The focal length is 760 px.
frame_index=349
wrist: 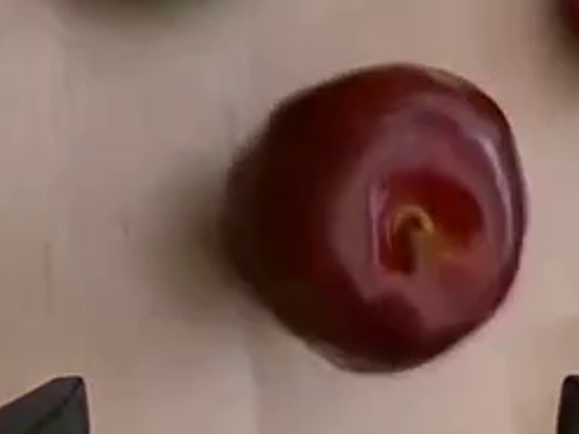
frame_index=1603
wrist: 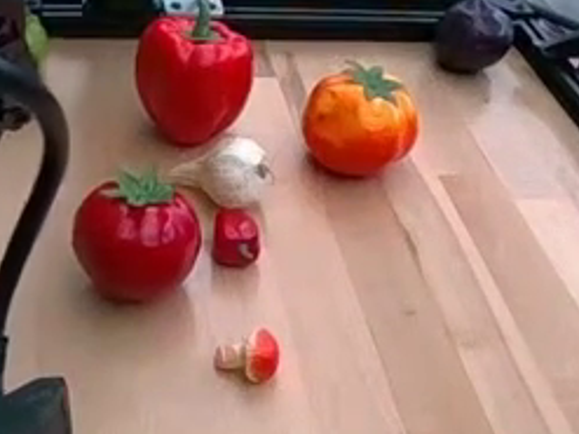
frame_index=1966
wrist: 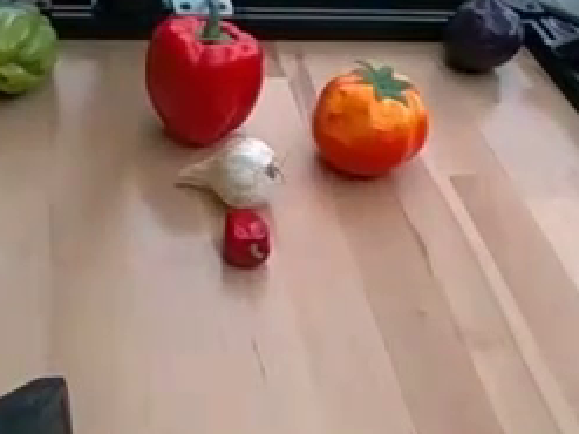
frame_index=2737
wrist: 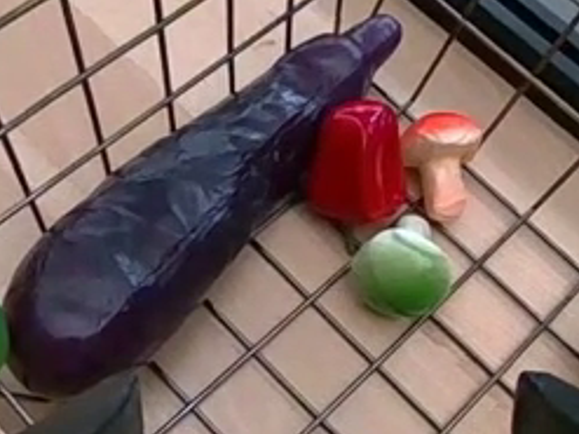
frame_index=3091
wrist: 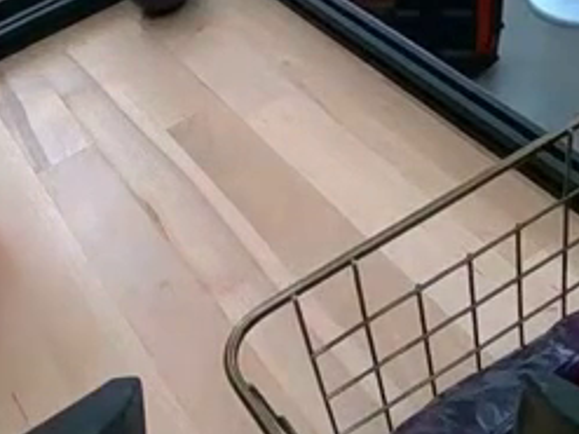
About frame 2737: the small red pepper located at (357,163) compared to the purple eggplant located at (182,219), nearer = purple eggplant
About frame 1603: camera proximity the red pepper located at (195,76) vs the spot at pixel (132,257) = spot at pixel (132,257)
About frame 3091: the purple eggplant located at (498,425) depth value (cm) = 32.2
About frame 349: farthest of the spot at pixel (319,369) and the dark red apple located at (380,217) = spot at pixel (319,369)
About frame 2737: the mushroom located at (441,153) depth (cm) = 26.3
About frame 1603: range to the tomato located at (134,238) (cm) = 40.3
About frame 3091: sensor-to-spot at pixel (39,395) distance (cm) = 40.6
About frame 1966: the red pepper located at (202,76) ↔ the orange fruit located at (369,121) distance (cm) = 11.5
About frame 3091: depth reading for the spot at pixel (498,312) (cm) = 40.3
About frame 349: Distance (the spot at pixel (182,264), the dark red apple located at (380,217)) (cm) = 8.3
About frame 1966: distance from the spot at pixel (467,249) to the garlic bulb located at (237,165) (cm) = 16.2
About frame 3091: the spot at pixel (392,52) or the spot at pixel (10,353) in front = spot at pixel (10,353)
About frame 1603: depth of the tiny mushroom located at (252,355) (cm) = 40.7
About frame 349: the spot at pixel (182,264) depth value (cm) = 23.2
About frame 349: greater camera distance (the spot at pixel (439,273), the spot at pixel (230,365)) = spot at pixel (230,365)
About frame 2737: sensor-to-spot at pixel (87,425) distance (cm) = 8.5
